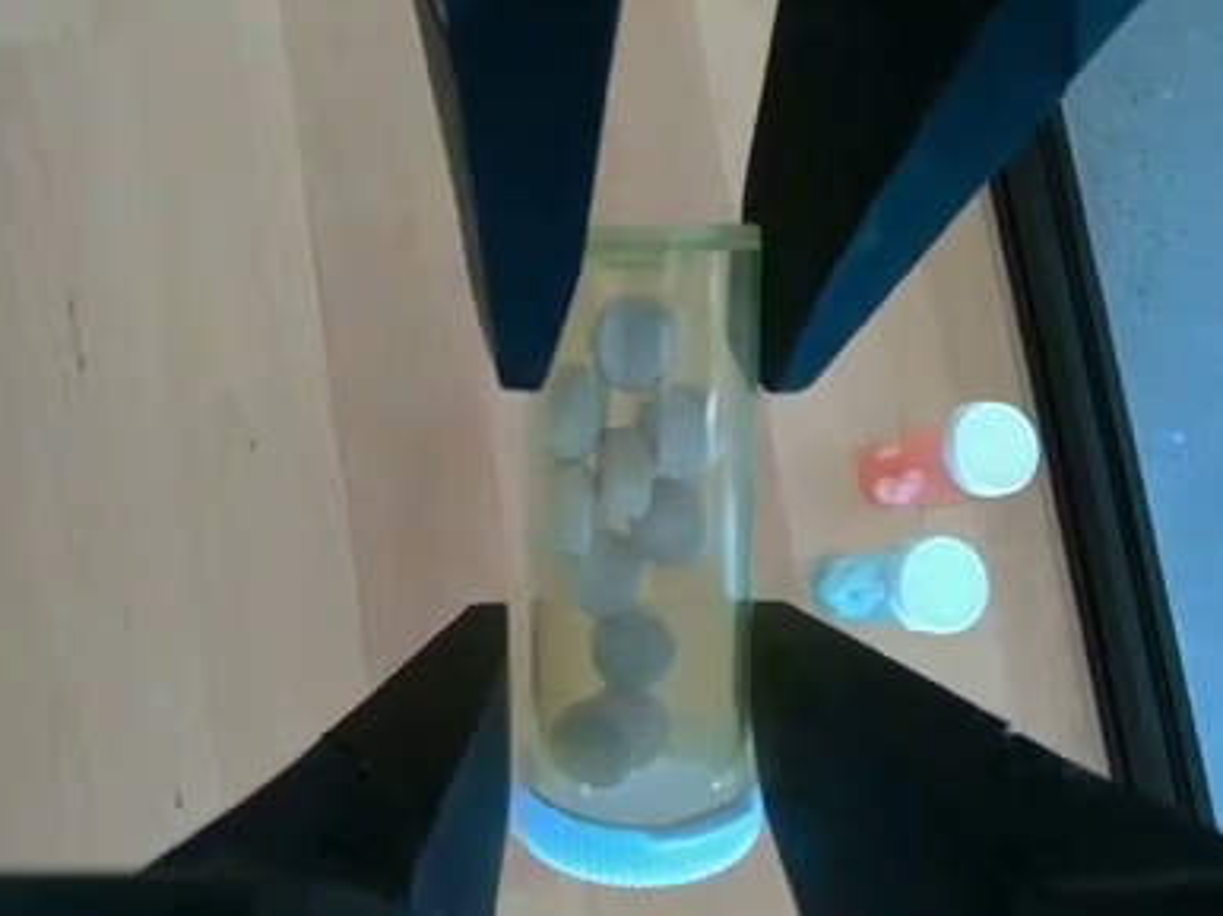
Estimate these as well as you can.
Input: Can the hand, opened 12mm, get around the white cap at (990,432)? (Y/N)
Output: N.
